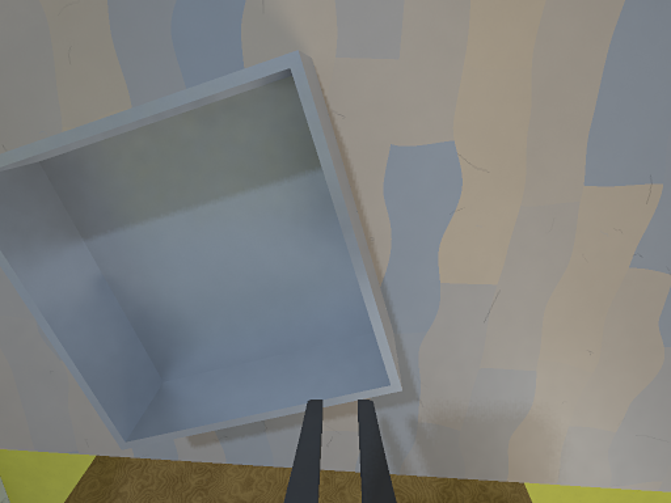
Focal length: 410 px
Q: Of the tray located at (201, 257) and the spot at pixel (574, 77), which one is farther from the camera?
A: The farther one is the tray located at (201, 257).
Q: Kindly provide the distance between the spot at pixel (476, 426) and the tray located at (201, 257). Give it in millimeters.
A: It comes to 186 millimeters.
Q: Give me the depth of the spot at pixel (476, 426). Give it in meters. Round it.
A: The spot at pixel (476, 426) sits about 0.25 meters away.
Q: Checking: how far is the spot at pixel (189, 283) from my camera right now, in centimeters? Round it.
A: 21 centimeters, roughly.
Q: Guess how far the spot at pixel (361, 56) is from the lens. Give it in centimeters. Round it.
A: About 17 centimeters.
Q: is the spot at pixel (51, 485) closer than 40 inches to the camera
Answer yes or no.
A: No.
